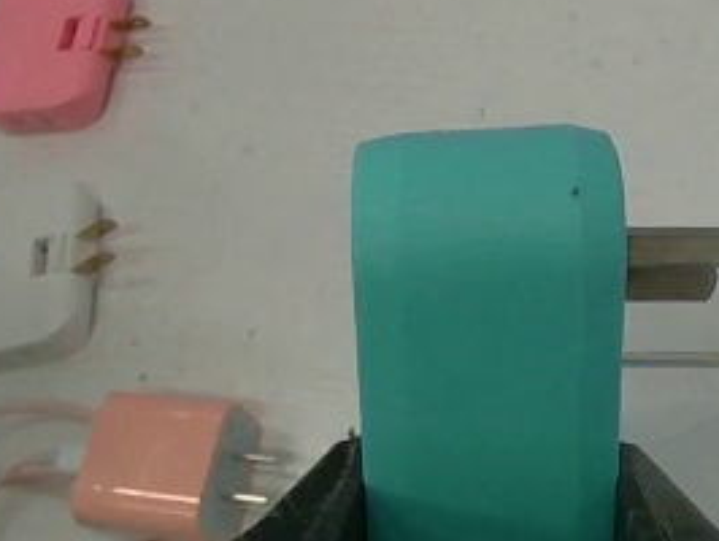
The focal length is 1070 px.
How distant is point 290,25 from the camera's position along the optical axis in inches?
15.74

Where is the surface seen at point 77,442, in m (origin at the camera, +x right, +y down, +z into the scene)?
(-0.092, 0.057, 0.364)

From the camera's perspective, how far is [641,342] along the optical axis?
11.72 inches

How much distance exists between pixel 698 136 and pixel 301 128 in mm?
137

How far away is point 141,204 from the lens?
39.4 centimetres

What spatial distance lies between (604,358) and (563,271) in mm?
12

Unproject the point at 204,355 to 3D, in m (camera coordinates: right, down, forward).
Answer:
(-0.050, 0.028, 0.357)

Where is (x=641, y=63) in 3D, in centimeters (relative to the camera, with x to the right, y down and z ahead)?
(9.0, -6.6, 33.4)

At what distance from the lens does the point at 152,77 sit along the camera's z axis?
417mm

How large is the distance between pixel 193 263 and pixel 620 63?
6.21 inches

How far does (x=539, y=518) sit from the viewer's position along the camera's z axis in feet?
0.39

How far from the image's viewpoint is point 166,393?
327mm

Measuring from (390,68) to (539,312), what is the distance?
0.895ft

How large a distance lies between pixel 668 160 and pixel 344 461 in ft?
0.69

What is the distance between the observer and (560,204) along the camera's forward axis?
10.9 cm

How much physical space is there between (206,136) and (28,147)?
7.9 centimetres

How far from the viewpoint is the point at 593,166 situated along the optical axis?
0.366 feet

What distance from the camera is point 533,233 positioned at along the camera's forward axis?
109 millimetres
